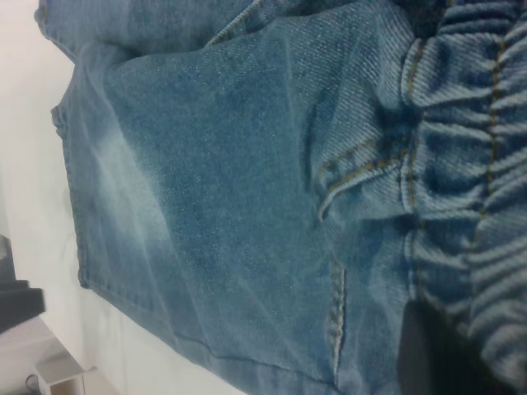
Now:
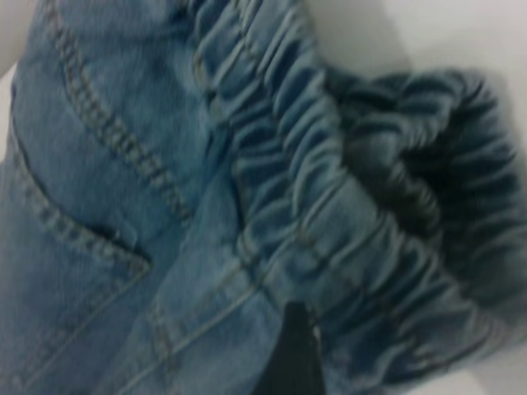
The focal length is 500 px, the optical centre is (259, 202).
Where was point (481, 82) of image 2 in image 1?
out of view
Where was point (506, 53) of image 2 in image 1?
out of view
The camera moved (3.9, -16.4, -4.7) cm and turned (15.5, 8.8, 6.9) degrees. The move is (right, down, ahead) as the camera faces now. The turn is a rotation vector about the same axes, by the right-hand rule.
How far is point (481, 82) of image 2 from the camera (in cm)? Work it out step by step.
Same point in image 1: out of view, so can't triangulate
Estimated depth ≈ 15.1 cm
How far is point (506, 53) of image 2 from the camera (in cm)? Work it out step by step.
Same point in image 1: out of view, so can't triangulate
Estimated depth ≈ 15.0 cm
